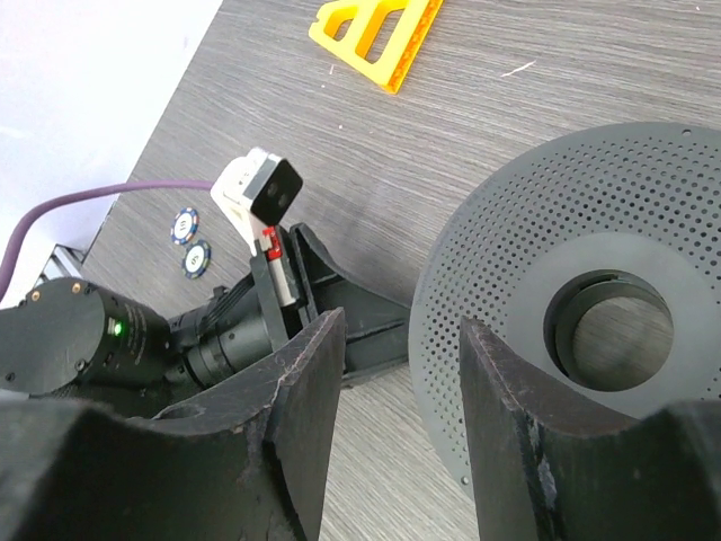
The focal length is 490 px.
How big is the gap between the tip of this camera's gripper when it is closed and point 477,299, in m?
0.106

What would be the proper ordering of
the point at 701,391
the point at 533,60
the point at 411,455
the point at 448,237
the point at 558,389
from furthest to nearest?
the point at 533,60, the point at 411,455, the point at 448,237, the point at 701,391, the point at 558,389

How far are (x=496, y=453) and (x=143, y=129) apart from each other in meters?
0.658

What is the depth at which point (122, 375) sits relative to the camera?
253mm

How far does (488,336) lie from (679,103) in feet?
0.803

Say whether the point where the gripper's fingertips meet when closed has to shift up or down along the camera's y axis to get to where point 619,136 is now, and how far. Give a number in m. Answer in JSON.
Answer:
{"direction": "up", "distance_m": 0.081}

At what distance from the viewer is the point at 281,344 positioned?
271 millimetres

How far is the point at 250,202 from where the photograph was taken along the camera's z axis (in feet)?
1.016

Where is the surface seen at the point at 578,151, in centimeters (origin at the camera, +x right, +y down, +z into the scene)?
(10.8, -5.9, 23.2)

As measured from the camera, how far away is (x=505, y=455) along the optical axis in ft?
0.249

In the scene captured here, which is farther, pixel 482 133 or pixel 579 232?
pixel 482 133

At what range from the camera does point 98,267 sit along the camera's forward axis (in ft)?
2.008

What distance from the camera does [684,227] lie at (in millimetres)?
197

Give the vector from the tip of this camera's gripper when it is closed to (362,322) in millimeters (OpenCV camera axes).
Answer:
(-11, 14, 141)

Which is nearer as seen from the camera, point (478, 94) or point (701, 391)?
point (701, 391)

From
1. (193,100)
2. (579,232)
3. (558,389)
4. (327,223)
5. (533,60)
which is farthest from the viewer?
(193,100)

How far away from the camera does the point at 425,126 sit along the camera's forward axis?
1.232 feet

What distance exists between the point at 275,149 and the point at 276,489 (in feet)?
1.413

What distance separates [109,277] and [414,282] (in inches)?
16.01

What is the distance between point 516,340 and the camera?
0.226m

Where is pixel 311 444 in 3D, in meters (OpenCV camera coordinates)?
(-0.010, 0.036, 0.103)

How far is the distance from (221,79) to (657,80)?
17.70 inches

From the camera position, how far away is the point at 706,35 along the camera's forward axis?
26.9 cm

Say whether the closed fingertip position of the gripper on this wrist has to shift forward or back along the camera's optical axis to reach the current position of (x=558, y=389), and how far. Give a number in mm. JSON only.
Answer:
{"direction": "back", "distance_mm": 62}

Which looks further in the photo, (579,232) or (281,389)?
(579,232)

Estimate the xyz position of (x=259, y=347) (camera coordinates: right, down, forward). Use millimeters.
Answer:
(-57, 44, 288)

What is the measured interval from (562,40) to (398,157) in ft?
0.471
